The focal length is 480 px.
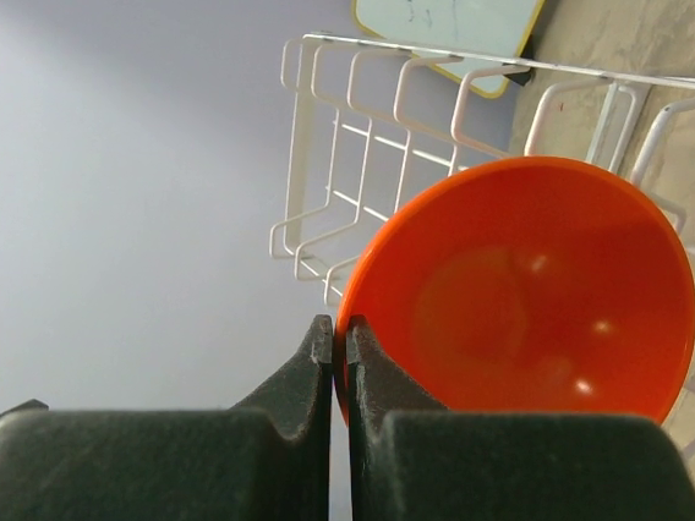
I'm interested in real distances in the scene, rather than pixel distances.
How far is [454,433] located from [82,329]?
68.8 cm

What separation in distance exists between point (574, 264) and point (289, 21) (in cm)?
55.2

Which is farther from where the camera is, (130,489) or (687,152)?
(687,152)

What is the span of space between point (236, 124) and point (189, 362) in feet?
1.018

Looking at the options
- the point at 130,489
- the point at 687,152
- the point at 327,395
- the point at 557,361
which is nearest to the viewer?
the point at 130,489

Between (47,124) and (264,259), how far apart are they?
333 mm

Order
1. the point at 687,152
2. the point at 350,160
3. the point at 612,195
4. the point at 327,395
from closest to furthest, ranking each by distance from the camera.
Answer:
the point at 327,395, the point at 612,195, the point at 687,152, the point at 350,160

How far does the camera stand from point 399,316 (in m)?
0.162

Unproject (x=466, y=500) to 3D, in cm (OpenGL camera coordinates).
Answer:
(0.8, -1.6, -3.0)

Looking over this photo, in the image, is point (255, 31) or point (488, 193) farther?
point (255, 31)

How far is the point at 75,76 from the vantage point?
613 mm

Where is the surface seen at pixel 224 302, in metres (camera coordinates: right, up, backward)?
(-0.157, -0.054, -0.612)

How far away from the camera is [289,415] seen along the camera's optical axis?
7.5cm

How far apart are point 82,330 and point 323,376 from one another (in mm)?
628

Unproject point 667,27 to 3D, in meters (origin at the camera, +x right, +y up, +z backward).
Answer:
(0.175, 0.128, -0.265)

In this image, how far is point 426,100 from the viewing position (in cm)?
59.3

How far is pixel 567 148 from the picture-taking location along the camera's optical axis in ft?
1.243

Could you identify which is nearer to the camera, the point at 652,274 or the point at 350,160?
the point at 652,274

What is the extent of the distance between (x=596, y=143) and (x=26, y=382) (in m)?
0.705

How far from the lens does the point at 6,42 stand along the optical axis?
0.614 metres

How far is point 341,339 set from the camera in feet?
0.412

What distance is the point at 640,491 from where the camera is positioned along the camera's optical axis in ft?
0.101

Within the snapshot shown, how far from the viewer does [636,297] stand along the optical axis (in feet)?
0.511
